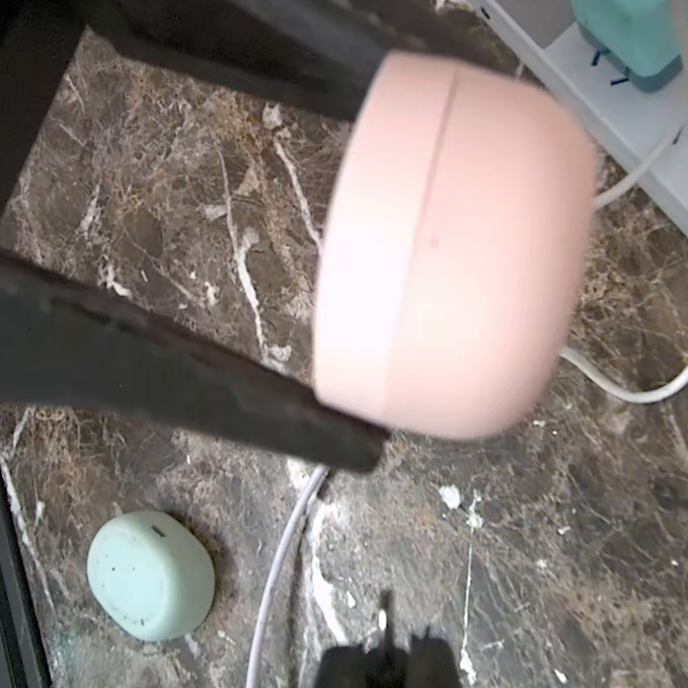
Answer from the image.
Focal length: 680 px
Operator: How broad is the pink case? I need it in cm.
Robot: 2.6 cm.
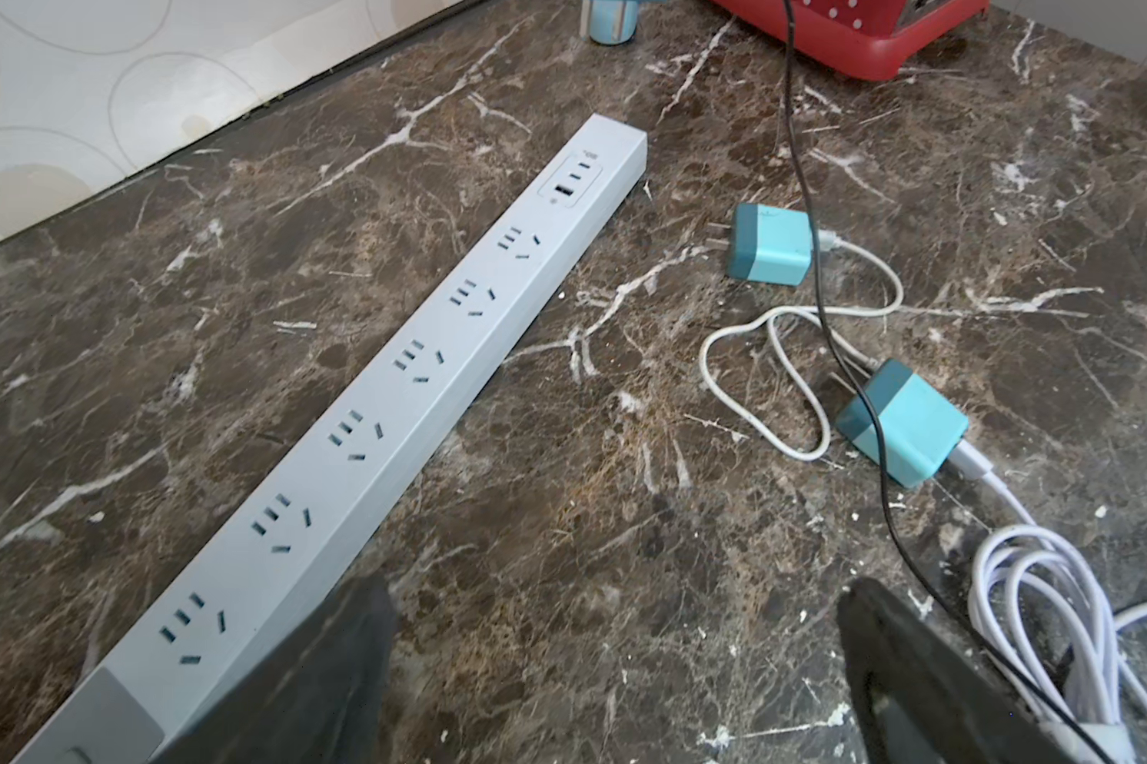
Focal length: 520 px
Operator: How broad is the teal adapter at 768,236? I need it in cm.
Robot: 4.7 cm.
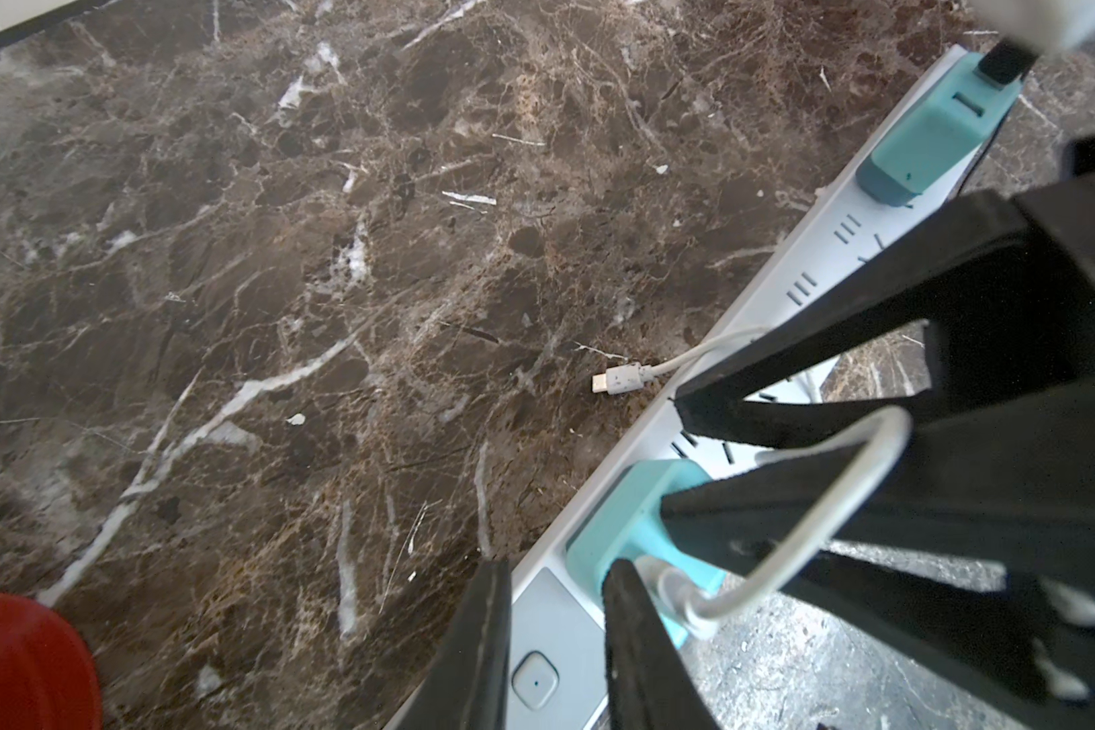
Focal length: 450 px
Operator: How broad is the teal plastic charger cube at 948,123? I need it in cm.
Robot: 2.7 cm.
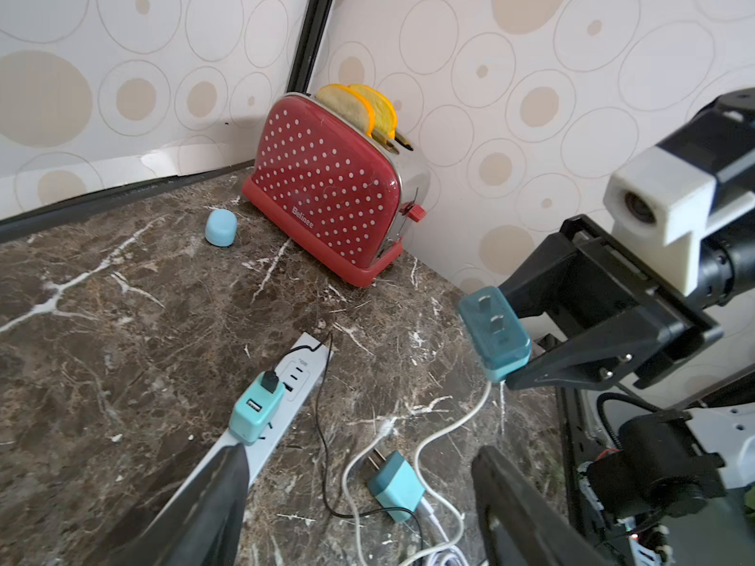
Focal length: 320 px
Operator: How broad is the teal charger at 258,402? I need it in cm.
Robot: 2.9 cm.
